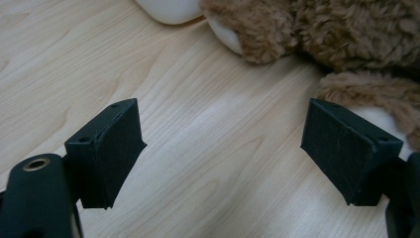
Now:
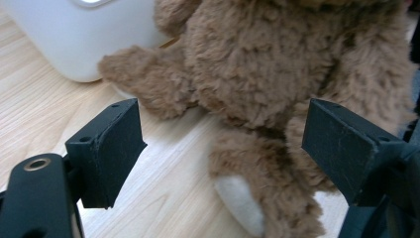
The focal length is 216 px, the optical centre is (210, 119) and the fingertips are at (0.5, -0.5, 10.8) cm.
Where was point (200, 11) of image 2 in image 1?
out of view
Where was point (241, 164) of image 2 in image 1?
[381, 95]
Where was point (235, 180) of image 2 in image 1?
[370, 114]
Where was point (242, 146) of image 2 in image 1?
[373, 81]
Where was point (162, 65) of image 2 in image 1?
[266, 3]
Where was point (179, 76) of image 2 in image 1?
[283, 16]
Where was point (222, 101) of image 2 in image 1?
[350, 33]
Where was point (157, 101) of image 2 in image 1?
[261, 38]
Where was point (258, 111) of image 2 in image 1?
[396, 44]
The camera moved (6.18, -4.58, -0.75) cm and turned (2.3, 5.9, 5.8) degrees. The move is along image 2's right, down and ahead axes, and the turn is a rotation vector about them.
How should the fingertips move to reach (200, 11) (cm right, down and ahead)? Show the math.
In image 1: out of view, so can't triangulate
Estimated depth: about 15.4 cm
Right of the camera = (x - centre x) * depth / focal length = (200 - 210) * 15.4 / 216 = -0.7 cm
Down from the camera = (y - centre y) * depth / focal length = (11 - 119) * 15.4 / 216 = -7.7 cm
From the fingertips = (right, down, depth) - fingertips = (-0.7, -7.7, 15.4) - (0.5, -0.5, 10.8) = (-1.2, -7.2, 4.6) cm
Would the fingertips close on that exact spot? no
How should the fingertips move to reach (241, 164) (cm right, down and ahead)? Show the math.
In image 1: (381, 95)
Lens distortion: small
With the camera's turn undone = (381, 95) rotated by (-2.3, -5.9, -5.8) degrees = (344, 90)
Disparity in x = 344 - 241 = 103 px
Pixels from centre = 344 - 210 = 134 px
Depth = (focal length * move right - pixels from centre * move ahead) / disparity = (216 * 6.18 - 134 * (-0.75)) / 103 = (1334.88 - (-100.5)) / 103 = 1435.38 / 103 = 13.9 cm
Right of the camera = (x - centre x) * depth / focal length = (241 - 210) * 13.9 / 216 = 2.0 cm
Down from the camera = (y - centre y) * depth / focal length = (164 - 119) * 13.9 / 216 = 2.9 cm
From the fingertips = (right, down, depth) - fingertips = (2.0, 2.9, 13.9) - (0.5, -0.5, 10.8) = (1.5, 3.4, 3.1) cm
Would the fingertips close on that exact spot? no
